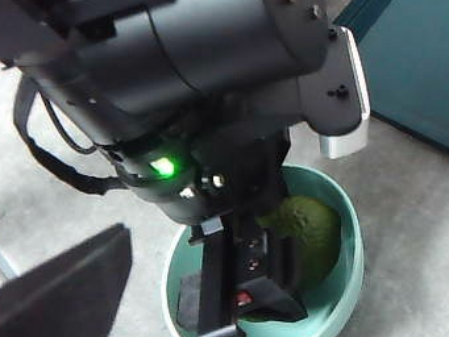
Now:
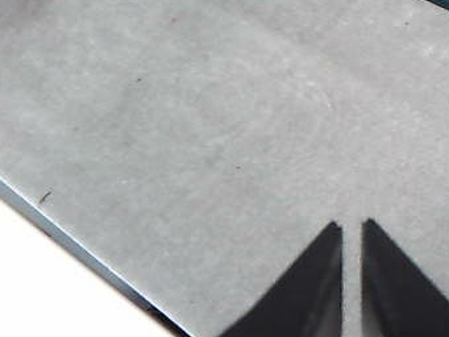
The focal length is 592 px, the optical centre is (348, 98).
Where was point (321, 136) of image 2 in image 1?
out of view
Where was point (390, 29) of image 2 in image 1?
out of view
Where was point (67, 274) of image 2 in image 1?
out of view
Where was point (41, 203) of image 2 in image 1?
out of view
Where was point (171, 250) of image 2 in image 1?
out of view
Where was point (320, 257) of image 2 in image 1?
on the gripper
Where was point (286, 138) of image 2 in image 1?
out of view
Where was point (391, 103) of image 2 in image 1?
out of view
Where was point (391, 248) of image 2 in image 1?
on the gripper
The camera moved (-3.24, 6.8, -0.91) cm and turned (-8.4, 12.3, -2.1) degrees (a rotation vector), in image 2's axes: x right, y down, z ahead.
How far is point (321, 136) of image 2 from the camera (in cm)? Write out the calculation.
Match in image 1: out of view, so can't triangulate
Estimated depth: about 36.2 cm
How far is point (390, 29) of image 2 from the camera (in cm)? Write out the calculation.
Match in image 1: out of view, so can't triangulate
Estimated depth: about 39.2 cm
